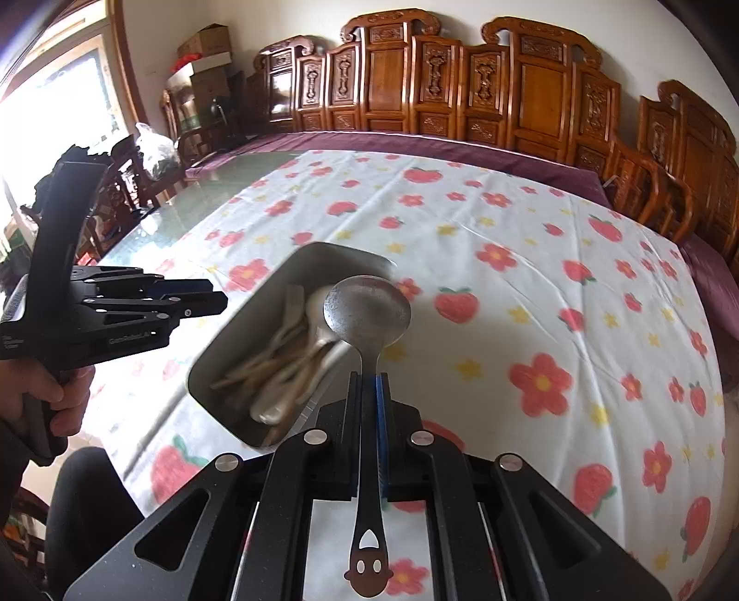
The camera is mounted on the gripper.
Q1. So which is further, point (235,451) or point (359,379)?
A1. point (235,451)

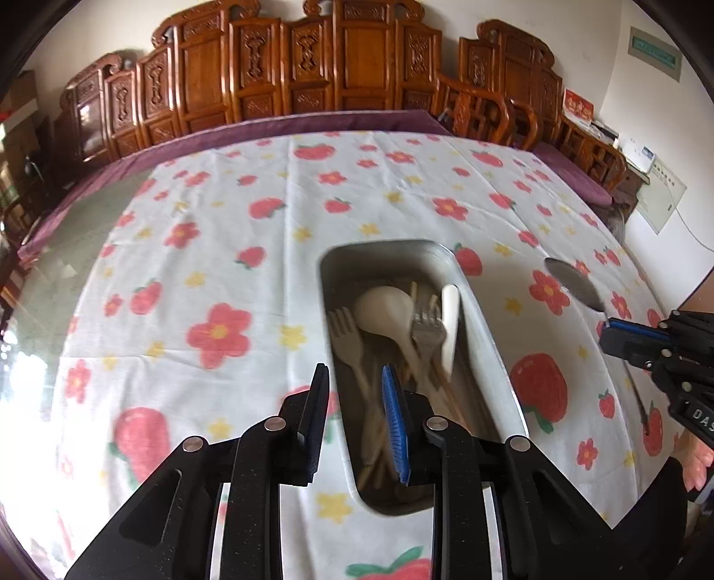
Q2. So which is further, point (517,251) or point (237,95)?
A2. point (237,95)

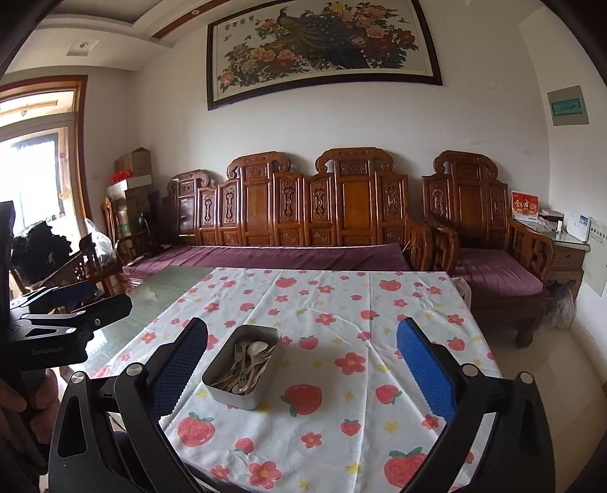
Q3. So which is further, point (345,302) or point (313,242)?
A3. point (313,242)

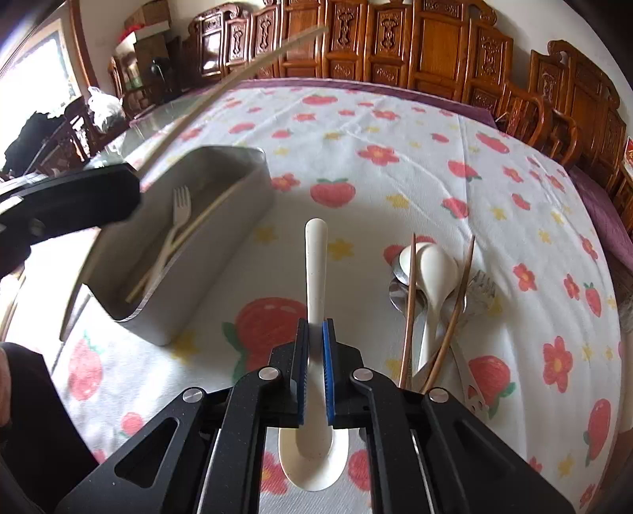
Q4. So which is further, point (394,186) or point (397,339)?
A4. point (394,186)

